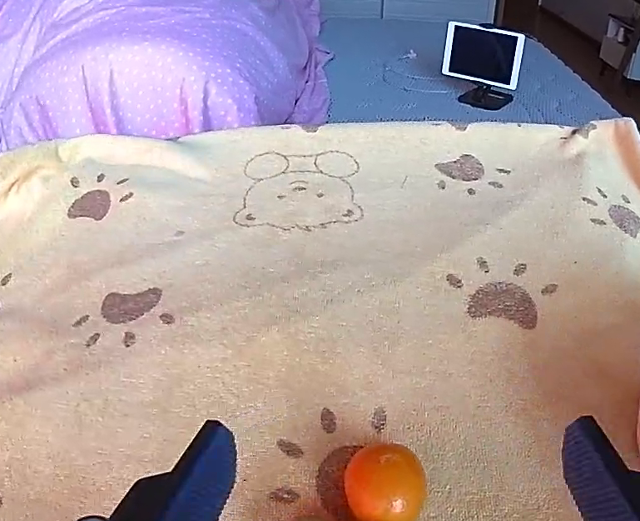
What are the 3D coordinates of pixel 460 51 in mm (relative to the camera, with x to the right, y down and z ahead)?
(393, -619, 1377)

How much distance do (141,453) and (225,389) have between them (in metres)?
0.059

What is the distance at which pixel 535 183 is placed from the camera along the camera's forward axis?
40.9cm

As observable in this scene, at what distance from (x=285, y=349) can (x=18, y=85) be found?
3.436 ft

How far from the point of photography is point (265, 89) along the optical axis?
1071 millimetres

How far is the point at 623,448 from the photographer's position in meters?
0.229

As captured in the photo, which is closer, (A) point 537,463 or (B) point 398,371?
(A) point 537,463

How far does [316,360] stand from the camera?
28.4 centimetres

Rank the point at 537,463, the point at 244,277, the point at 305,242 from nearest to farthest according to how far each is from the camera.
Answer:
1. the point at 537,463
2. the point at 244,277
3. the point at 305,242

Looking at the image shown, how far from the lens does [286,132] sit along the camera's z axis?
0.467m

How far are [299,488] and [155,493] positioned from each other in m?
0.161

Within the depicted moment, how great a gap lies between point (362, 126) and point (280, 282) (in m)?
0.207

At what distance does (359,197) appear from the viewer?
40.7 centimetres

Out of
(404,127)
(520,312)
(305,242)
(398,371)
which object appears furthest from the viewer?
(404,127)

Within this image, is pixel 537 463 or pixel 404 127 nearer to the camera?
pixel 537 463

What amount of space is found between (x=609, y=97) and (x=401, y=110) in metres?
2.138

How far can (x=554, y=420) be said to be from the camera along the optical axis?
9.74 inches

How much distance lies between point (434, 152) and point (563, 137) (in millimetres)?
144

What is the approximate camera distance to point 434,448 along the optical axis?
244 millimetres

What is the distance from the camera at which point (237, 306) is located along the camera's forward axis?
31.1 centimetres

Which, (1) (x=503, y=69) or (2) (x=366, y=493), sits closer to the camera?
(2) (x=366, y=493)

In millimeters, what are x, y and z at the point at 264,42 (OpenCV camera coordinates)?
(-148, -523, 1162)

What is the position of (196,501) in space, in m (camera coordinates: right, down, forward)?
(-0.026, 0.047, 0.092)
